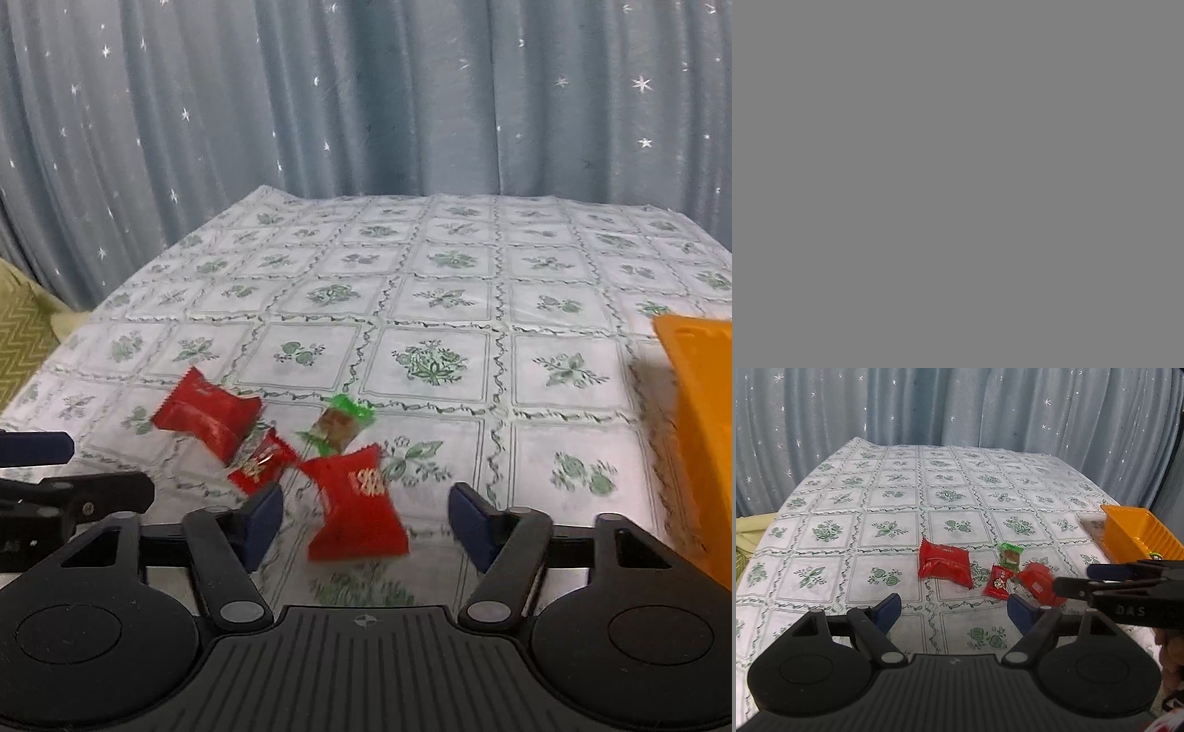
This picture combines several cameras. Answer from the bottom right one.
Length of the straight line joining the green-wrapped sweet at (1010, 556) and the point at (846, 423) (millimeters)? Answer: 676
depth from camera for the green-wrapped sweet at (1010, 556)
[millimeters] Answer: 266
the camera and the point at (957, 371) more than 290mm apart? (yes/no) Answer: Yes
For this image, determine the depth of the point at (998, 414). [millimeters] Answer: 637
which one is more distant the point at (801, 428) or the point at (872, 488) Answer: point at (801, 428)
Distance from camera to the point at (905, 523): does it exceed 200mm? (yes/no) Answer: Yes
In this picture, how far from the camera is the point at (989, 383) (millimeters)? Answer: 532
